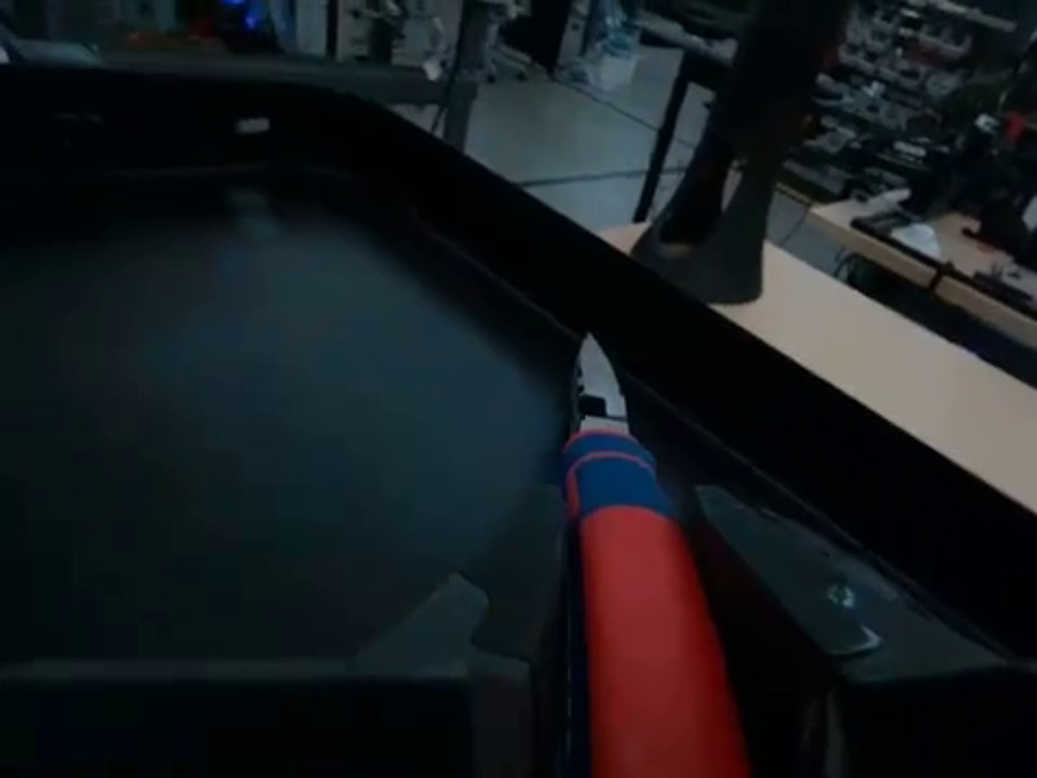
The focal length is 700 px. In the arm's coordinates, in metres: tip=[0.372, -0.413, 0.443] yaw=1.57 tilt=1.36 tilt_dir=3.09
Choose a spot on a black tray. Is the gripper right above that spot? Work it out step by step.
Black tray: pixel (186, 433)
Where the gripper would land: (624, 511)
Offset right in the picture: about -0.097 m
Offset up in the picture: about 0.065 m
Picture right, in the arm's axes = (cos(yaw), sin(yaw)) = (cos(1.57), sin(1.57)) = (0.001, 1.000)
Picture up, in the arm's axes = (-sin(yaw), cos(yaw)) = (-1.000, 0.001)
Move = offset right * picture right + offset up * picture up = -0.097 * (0.001, 1.000) + 0.065 * (-1.000, 0.001) = (-0.065, -0.097) m
Goal = tip + move = (0.372, -0.413) + (-0.065, -0.097) = (0.307, -0.510) m
Distance to move = sqrt((-0.065)^2 + (-0.097)^2) = 0.117 m
Lined up (within 0.02 m)? 0.117 >= 0.02, so no
